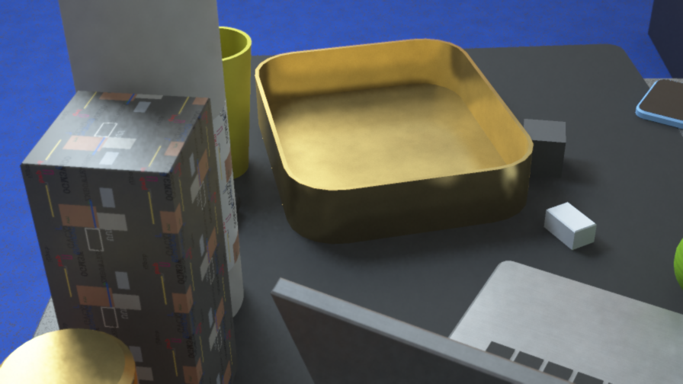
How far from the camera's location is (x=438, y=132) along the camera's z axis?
84.9 cm

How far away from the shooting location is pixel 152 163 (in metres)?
0.449

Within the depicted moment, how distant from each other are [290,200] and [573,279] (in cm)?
21.6

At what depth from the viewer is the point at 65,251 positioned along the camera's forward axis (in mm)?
477

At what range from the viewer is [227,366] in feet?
1.915

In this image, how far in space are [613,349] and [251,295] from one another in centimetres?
24.6

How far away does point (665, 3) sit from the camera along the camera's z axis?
2409mm

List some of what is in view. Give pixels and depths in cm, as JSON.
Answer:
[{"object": "tray", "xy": [389, 138], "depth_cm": 84.2}, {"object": "block", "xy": [570, 225], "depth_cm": 70.5}, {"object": "box", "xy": [137, 231], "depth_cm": 46.4}]

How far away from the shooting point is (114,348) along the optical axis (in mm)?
453

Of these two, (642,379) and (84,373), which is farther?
(642,379)

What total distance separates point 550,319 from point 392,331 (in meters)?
0.296

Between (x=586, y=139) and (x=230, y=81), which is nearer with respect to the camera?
(x=230, y=81)

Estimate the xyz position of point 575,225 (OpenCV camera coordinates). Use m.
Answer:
(0.173, 0.025, 0.706)

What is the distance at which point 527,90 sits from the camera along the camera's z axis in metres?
0.919

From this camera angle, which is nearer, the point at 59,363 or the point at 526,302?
the point at 59,363

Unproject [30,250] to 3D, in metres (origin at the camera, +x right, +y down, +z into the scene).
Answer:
(-0.591, 0.111, 1.814)

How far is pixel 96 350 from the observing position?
1.483 ft

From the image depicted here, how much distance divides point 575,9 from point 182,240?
243.2 cm
